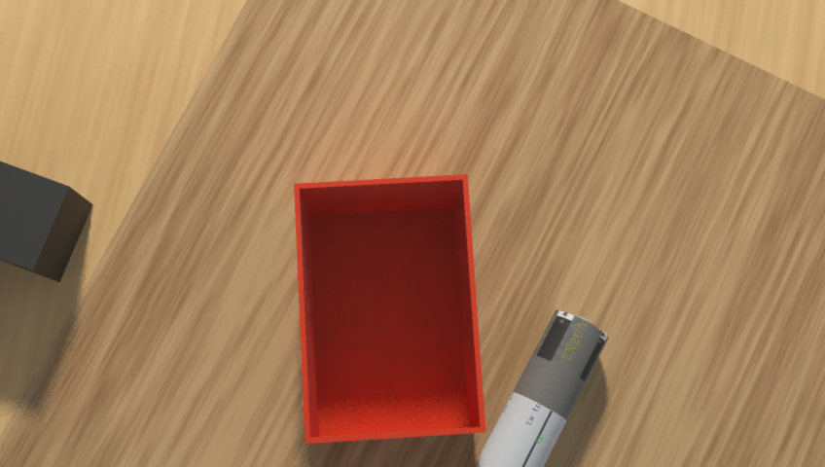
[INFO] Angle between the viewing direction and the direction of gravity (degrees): 10 deg
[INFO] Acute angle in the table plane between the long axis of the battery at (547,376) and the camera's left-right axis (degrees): 62 deg
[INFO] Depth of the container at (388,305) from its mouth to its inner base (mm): 40 mm
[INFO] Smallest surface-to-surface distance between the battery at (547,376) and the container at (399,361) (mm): 4 mm
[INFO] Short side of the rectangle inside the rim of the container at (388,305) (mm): 46 mm
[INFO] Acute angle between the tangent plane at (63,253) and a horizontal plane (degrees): 90 deg
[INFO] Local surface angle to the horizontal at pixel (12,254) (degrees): 0 deg
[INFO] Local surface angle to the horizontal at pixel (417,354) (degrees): 0 deg
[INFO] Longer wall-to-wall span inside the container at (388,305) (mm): 69 mm
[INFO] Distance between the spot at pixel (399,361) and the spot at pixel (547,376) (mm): 47 mm
